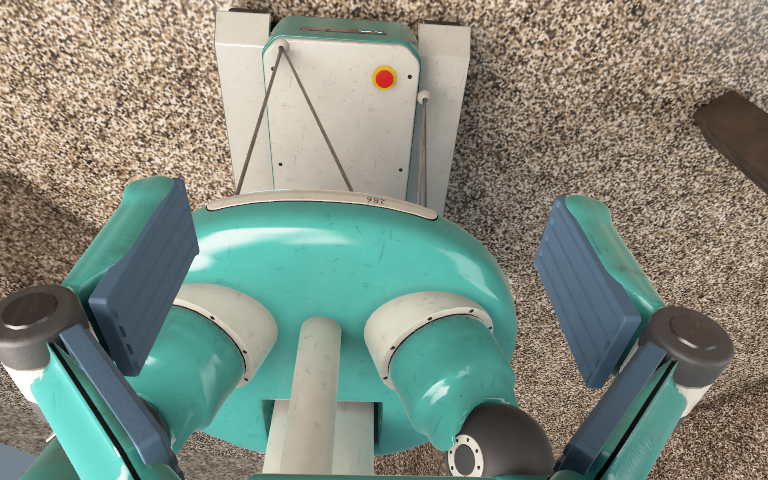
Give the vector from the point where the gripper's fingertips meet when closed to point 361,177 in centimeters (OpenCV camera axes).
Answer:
(-4.5, -13.1, 93.7)

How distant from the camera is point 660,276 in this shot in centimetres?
157.6

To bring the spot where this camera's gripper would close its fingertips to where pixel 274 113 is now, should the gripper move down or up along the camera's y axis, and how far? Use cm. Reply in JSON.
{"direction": "up", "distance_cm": 24.6}

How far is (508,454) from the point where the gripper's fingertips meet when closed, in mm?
406

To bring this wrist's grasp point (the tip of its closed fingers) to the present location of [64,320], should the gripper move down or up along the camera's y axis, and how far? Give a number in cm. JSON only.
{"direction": "down", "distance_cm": 1.9}

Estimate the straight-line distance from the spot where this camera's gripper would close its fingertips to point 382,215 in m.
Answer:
0.425

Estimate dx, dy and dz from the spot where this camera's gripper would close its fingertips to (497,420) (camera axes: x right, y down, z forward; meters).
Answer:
(0.116, 0.184, 0.351)

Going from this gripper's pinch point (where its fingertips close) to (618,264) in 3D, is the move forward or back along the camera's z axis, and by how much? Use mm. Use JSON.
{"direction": "back", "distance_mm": 28}

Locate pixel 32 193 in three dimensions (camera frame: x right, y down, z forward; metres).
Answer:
(-0.953, -0.126, 1.335)

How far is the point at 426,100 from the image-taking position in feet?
3.388

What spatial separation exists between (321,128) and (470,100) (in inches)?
21.25

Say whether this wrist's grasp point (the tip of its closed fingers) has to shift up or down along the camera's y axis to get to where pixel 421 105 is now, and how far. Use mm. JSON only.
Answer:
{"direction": "up", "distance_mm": 279}

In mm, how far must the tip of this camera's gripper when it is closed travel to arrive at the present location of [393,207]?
440

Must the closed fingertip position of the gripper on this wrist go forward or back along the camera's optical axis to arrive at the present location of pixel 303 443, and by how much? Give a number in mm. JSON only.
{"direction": "forward", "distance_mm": 348}

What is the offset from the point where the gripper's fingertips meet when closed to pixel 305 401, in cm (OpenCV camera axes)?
(-7.9, 17.6, 38.5)

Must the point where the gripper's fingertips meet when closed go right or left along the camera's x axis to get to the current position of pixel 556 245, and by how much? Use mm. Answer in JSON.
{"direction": "right", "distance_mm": 48}

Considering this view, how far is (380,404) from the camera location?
0.804m

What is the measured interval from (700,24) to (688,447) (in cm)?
166.6

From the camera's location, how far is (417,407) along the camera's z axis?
0.531 metres

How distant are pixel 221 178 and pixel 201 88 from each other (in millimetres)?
248
